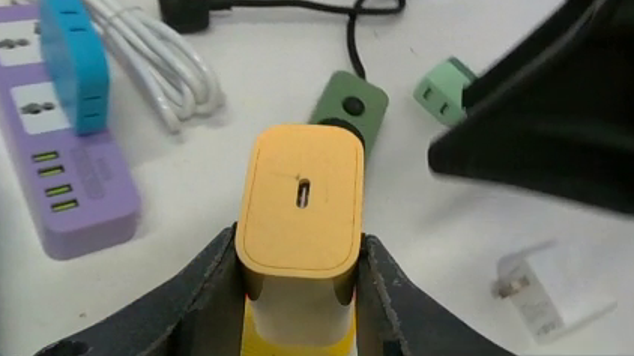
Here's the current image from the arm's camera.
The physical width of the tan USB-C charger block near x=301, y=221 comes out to 2.7 centimeters.
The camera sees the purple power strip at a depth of 30.4 centimeters.
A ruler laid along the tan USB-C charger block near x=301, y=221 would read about 5.9 centimeters.
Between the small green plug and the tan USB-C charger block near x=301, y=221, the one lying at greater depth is the small green plug.
